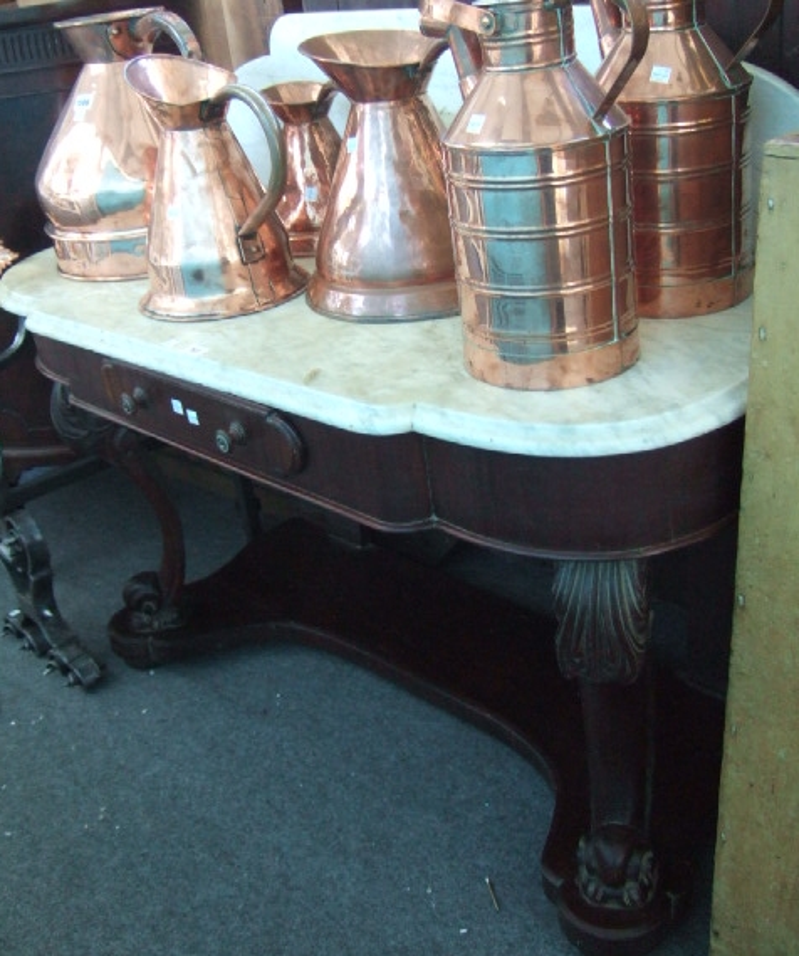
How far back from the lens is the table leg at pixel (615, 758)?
The camera is 201 cm from the table leg at pixel (615, 758).
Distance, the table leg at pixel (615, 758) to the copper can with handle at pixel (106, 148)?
My estimate is 108 cm.
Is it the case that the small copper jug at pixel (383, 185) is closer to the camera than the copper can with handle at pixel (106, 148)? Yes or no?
yes
